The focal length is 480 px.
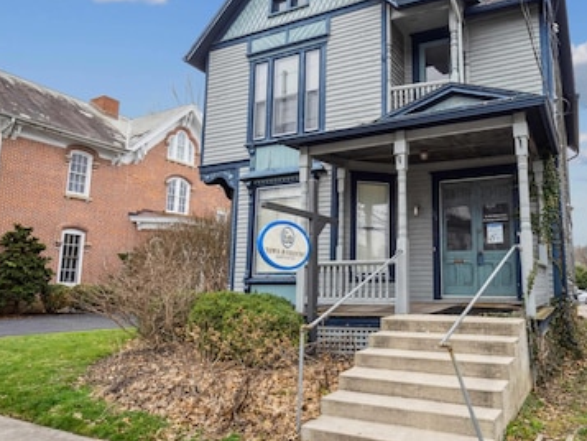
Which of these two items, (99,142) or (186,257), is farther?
(99,142)

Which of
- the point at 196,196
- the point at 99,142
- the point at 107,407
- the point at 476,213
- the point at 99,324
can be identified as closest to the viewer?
the point at 107,407

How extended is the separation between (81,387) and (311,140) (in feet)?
17.0

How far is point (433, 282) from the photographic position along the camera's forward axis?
9.57 metres

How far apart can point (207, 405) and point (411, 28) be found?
9041mm

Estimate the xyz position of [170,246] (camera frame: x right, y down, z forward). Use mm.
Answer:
(-3390, 722, 14560)

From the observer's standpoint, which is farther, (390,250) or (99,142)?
(99,142)

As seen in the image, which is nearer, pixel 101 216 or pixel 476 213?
pixel 476 213

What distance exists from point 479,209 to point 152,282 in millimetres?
6269

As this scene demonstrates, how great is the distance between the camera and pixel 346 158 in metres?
9.73

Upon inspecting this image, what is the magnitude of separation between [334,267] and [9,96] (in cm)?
1839

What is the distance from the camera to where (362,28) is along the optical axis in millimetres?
10509

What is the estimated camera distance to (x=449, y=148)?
8617 millimetres

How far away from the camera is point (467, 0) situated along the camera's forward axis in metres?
9.82

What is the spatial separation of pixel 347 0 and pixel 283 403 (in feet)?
29.4

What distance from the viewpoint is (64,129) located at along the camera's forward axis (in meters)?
21.2

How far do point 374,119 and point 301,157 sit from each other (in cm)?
204

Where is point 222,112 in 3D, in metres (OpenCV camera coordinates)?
(-1.69, -2.75, 12.65)

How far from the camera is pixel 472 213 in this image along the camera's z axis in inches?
368

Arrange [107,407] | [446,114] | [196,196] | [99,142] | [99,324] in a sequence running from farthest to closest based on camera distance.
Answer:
[196,196]
[99,142]
[99,324]
[446,114]
[107,407]

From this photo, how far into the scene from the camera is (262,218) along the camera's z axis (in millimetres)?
11332

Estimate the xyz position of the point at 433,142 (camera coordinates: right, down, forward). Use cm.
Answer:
(250, -139, 815)

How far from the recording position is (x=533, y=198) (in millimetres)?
8421
